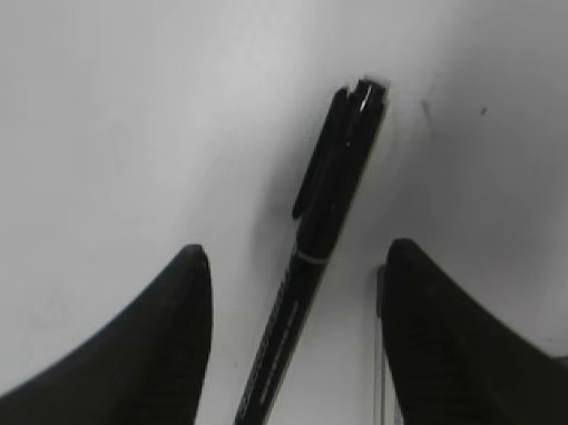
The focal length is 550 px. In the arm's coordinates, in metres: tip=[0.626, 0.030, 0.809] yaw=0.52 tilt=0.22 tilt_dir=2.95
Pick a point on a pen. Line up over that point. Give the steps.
Pen: at (313, 259)
Where the gripper would land: (308, 254)
Error right in the picture ≈ 0.001 m
Error up in the picture ≈ -0.002 m
Picture right, in the arm's axes = (cos(yaw), sin(yaw)) = (cos(0.52), sin(0.52)) = (0.868, 0.497)
Picture up, in the arm's axes = (-sin(yaw), cos(yaw)) = (-0.497, 0.868)
Move = error right × picture right + error up × picture up = 0.001 × (0.868, 0.497) + (-0.002) × (-0.497, 0.868) = (0.002, -0.001) m
Goal = tip + move = (0.626, 0.030) + (0.002, -0.001) = (0.628, 0.029) m
Length of the move = √(0.002² + (-0.001)²) = 0.002 m
Lined up to begin with (within 0.02 m)? 0.002 < 0.02, so yes
